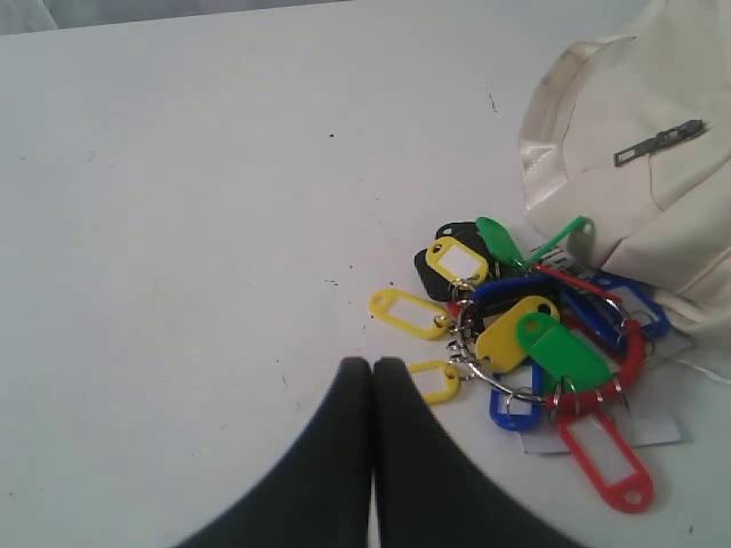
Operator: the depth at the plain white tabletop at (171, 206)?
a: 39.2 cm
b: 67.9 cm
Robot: a
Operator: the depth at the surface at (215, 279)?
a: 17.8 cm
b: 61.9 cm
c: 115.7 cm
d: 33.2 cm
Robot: d
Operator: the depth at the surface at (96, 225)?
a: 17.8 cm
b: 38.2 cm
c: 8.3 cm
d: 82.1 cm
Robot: b
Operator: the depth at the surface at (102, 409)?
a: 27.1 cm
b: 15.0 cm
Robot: a
